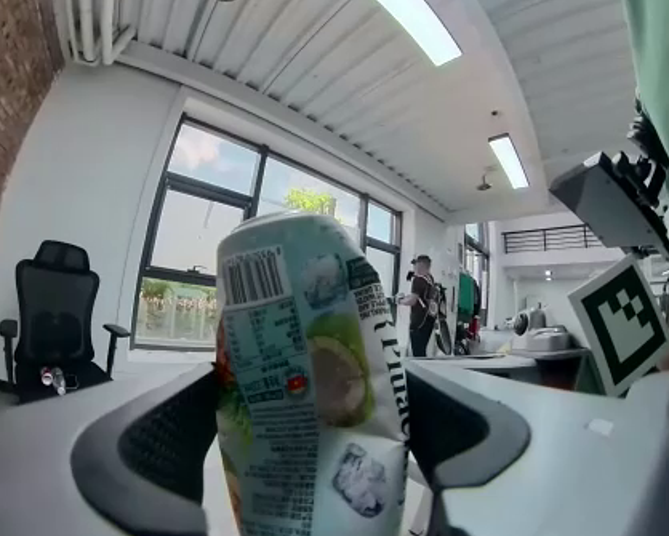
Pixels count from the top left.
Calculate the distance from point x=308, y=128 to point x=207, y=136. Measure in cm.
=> 102.2 centimeters
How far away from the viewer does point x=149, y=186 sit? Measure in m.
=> 1.393 meters
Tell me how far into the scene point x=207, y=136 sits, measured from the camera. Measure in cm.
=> 192.9 centimeters
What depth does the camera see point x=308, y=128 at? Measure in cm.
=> 223.9 centimeters
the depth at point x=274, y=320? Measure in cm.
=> 9.5 centimeters
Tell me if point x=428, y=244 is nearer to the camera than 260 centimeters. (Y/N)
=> N
